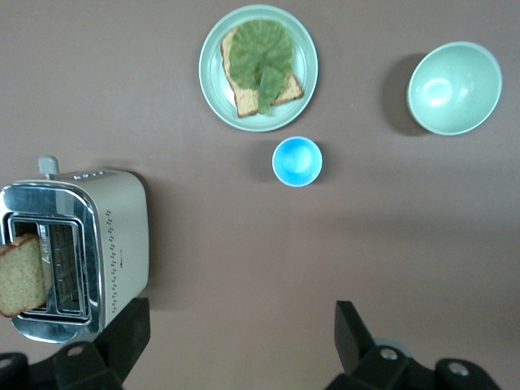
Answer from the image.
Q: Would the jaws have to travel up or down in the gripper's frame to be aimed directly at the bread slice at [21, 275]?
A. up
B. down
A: B
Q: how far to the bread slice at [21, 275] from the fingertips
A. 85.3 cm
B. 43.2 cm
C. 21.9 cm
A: B
